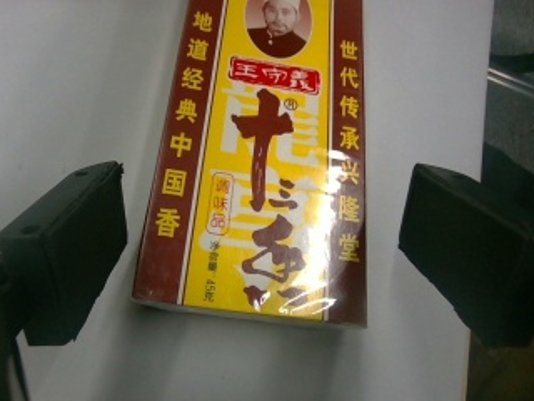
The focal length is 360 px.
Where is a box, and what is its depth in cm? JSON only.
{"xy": [254, 249], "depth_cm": 9.2}
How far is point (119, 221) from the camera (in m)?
0.089
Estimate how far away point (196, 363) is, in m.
0.102
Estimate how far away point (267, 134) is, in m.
0.103
